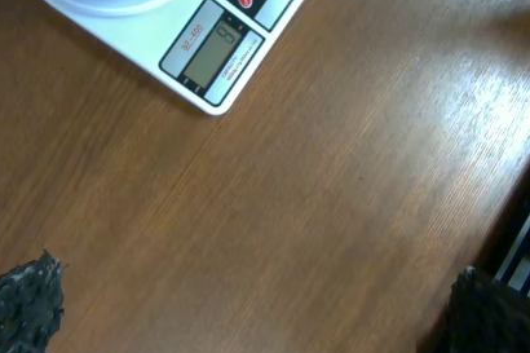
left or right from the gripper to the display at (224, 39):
Left
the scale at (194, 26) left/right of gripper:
Left
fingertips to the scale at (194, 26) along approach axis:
25.3 centimetres
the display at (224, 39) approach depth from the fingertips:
25.4 centimetres
